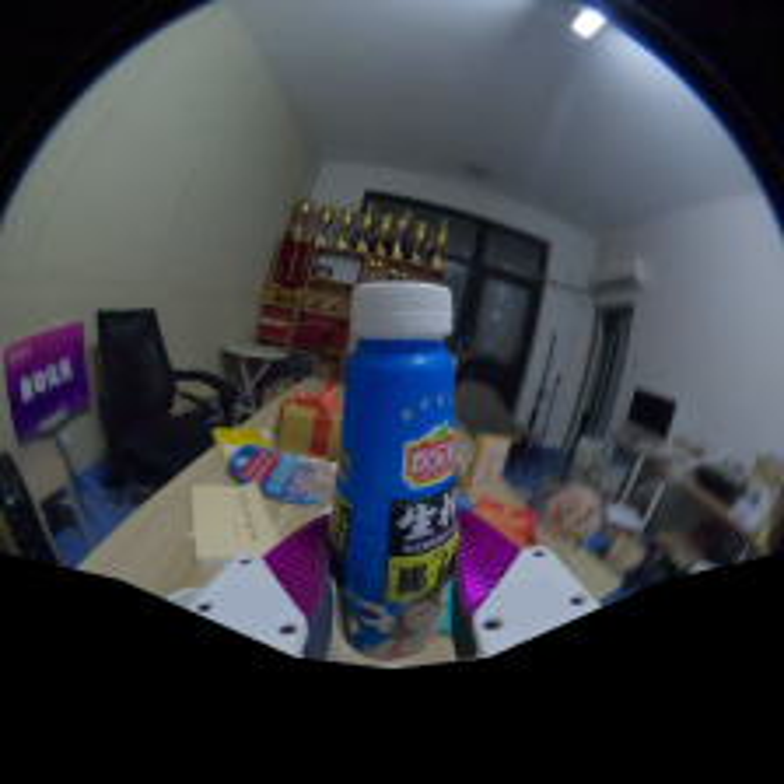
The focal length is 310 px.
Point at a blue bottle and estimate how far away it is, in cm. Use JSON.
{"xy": [393, 526], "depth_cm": 9.2}
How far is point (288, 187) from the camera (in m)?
2.512
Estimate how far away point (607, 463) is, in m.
1.809
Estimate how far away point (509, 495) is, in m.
0.756
